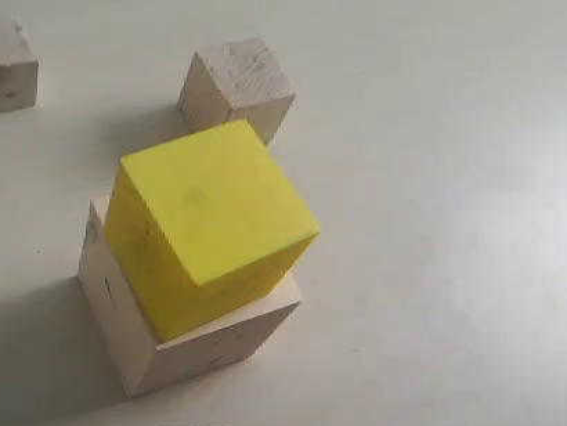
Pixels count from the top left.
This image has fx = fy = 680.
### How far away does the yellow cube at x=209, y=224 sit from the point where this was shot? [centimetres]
~25.9 cm

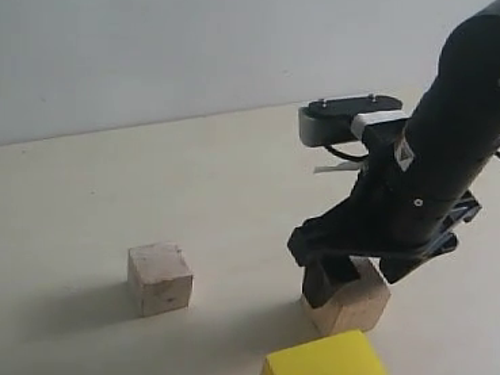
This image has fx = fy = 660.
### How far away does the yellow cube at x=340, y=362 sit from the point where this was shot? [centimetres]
~37.0 cm

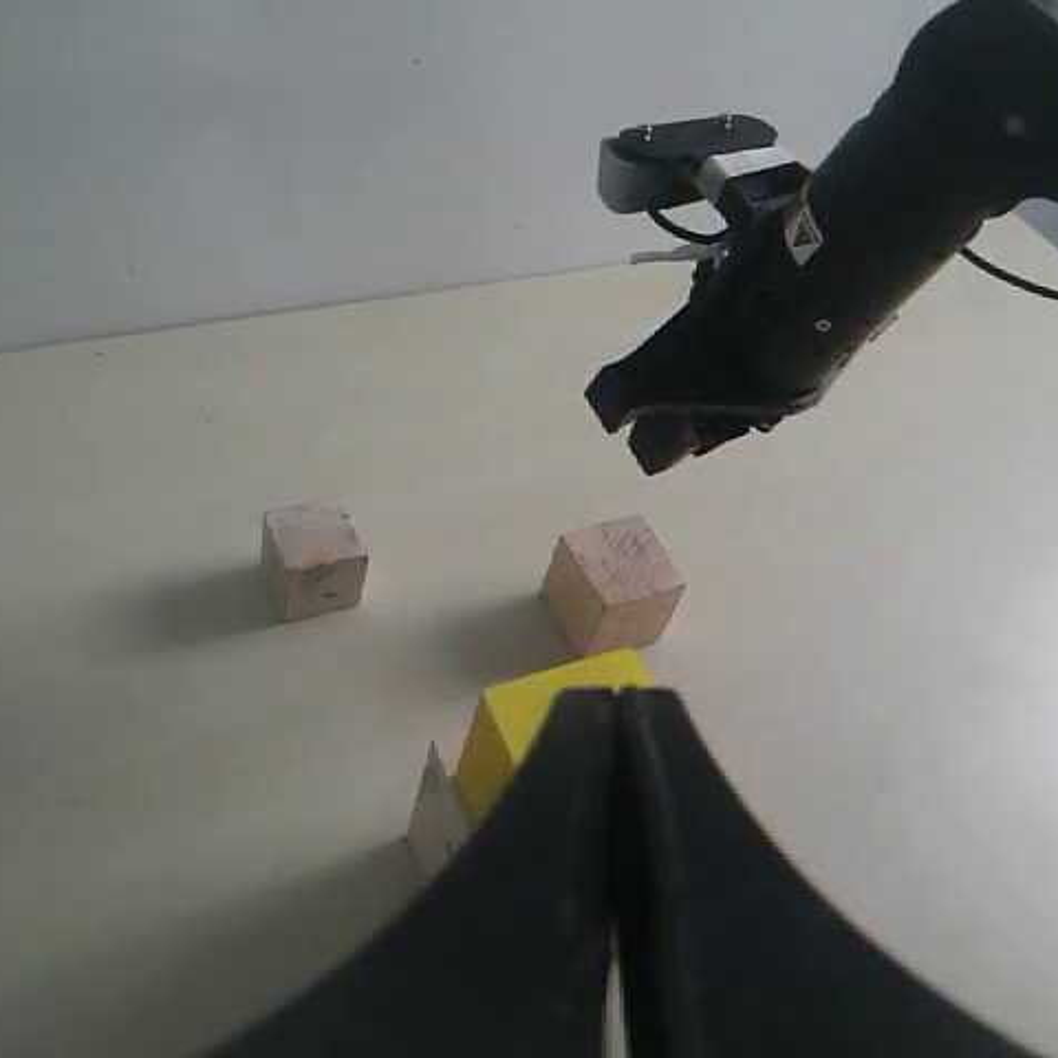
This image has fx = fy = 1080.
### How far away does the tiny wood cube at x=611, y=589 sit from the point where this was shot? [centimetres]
~53.1 cm

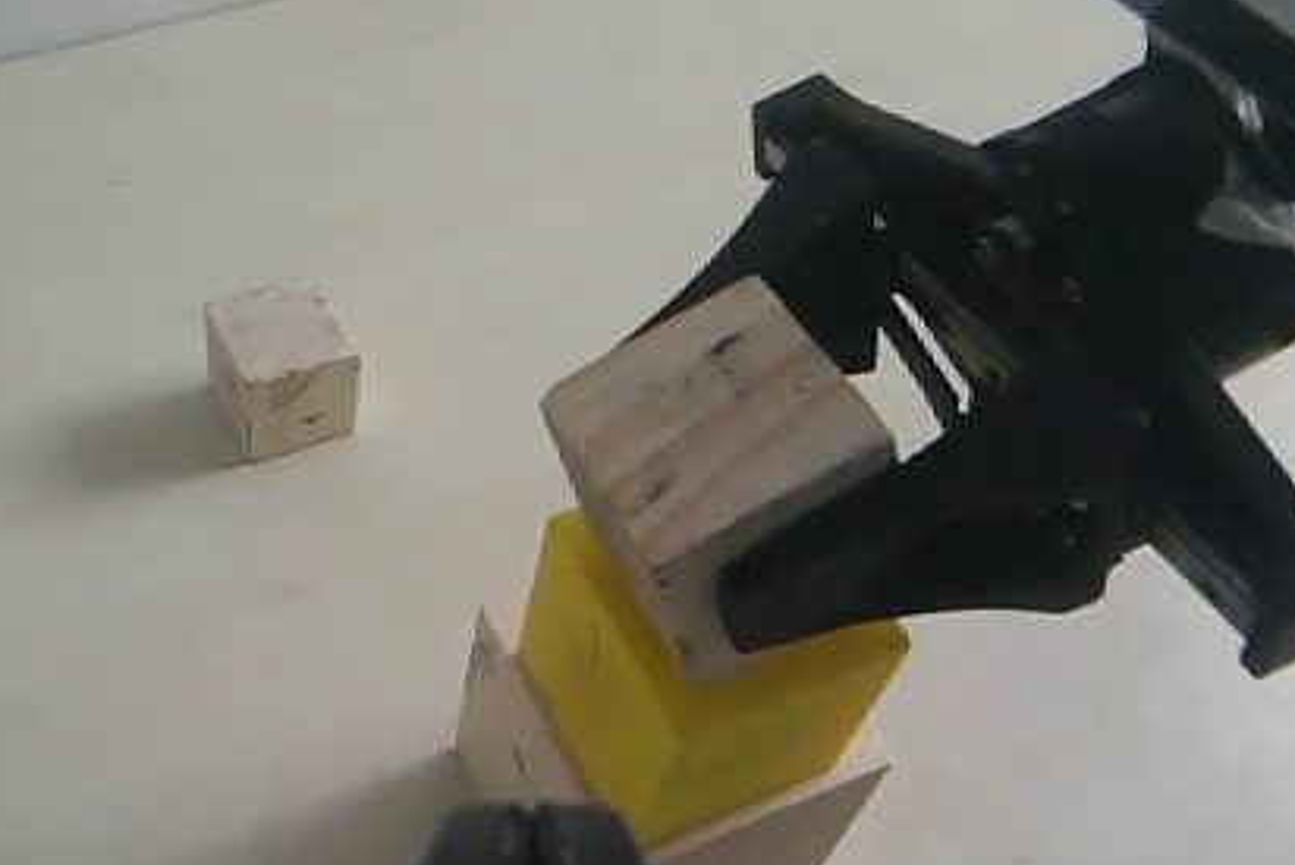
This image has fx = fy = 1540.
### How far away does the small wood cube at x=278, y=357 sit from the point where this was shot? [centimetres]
~49.2 cm

